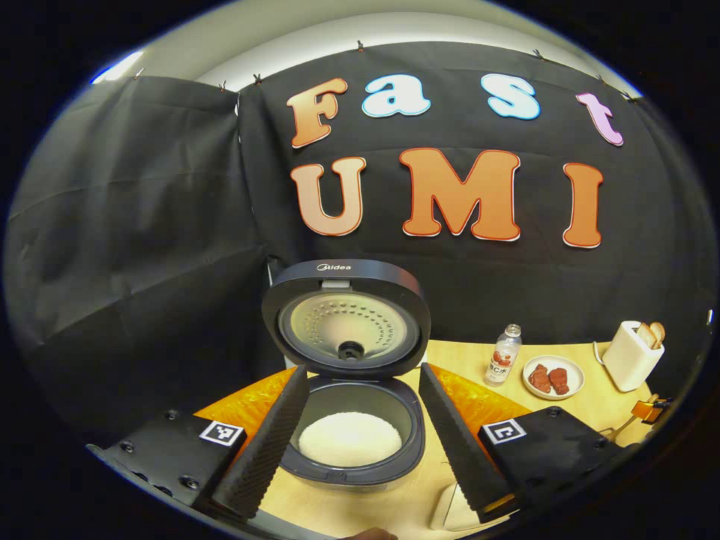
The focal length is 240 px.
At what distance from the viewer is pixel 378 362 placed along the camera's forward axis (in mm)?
372

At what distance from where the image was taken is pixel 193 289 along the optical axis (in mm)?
702

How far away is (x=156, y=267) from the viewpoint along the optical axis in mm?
559

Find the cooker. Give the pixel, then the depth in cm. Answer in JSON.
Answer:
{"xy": [350, 442], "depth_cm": 32.6}

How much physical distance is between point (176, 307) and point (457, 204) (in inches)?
38.04

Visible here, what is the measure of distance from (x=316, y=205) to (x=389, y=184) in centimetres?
32.2

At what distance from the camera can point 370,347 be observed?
0.36 meters

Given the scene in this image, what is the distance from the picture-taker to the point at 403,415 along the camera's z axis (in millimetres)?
317

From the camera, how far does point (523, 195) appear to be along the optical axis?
1.718 feet

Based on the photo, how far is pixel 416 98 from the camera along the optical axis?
56.3cm

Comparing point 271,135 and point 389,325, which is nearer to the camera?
point 389,325

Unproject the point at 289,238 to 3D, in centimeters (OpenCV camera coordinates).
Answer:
(-32.2, -16.7, 106.0)

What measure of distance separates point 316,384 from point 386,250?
552 mm

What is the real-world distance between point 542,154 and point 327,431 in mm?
921

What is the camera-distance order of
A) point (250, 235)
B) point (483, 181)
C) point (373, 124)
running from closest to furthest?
point (483, 181) → point (373, 124) → point (250, 235)

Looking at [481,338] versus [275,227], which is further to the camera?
[275,227]

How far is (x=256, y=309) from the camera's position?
1041mm

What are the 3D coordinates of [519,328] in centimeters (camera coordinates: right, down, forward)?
(36.9, 15.0, 45.1)
